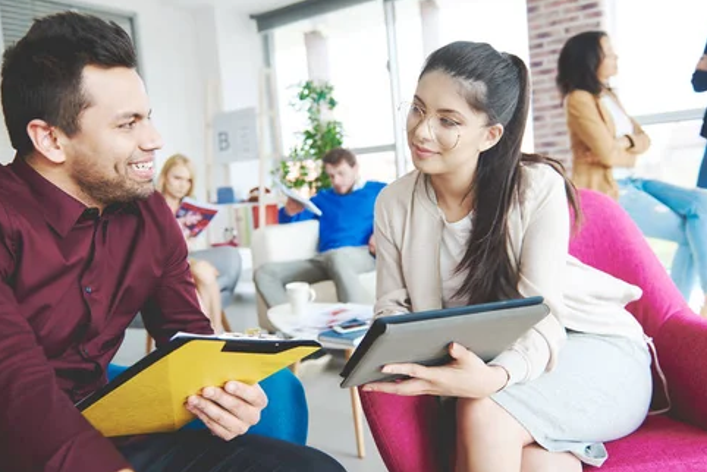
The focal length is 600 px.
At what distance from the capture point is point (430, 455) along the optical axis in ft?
3.95

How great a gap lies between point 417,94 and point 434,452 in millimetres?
764

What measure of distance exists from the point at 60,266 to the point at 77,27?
0.42 meters

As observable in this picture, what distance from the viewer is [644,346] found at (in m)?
1.36

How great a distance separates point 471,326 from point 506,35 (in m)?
4.88

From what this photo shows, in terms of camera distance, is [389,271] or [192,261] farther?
[192,261]

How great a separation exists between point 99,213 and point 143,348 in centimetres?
279

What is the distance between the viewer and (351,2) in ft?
19.1

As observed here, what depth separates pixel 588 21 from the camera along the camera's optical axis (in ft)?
13.4

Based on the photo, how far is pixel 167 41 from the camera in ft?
19.7

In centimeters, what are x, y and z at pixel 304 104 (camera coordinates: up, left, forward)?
(137, 51, 620)

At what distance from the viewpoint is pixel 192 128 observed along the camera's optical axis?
6229 millimetres

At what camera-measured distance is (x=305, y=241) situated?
3925 mm

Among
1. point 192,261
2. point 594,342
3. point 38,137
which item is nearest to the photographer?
point 38,137

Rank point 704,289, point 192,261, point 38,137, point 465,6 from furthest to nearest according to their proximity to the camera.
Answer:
point 465,6 → point 192,261 → point 704,289 → point 38,137

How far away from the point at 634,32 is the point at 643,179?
2.19m

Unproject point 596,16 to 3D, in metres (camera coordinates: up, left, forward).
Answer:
(1.49, -1.64, 4.05)

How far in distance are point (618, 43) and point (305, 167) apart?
305 cm

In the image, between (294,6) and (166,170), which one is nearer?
(166,170)

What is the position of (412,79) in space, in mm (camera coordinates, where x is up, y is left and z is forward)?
(1519, -576, 5789)

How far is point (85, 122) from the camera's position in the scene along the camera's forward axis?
1051 mm

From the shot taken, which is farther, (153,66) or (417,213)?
(153,66)

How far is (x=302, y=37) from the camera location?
658cm
